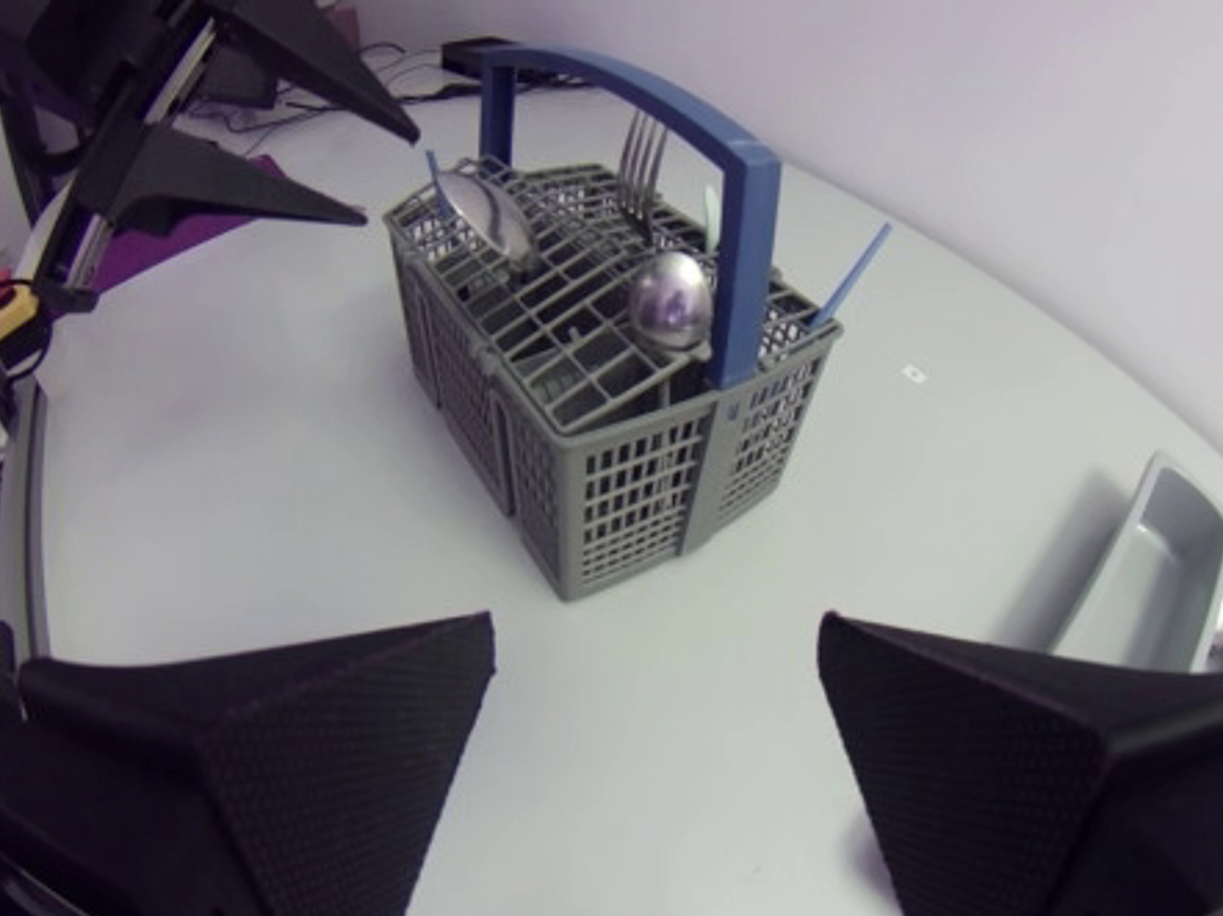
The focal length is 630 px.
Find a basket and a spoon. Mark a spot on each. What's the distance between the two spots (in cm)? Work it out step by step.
Basket: pixel (621, 374), depth ≈ 22.2 cm
Spoon: pixel (670, 286), depth ≈ 20.5 cm
Offset in the image plane ≈ 3.3 cm
Depth offset = 22.2 - 20.5 = 1.7 cm
Distance = √(offset in the image plane² + depth offset²) = √(3.3² + 1.7²) = 3.7 cm
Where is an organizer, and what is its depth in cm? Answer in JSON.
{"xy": [1185, 599], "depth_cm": 31.2}
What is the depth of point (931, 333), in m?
0.51
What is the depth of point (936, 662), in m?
0.07
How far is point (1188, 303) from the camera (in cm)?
45.5
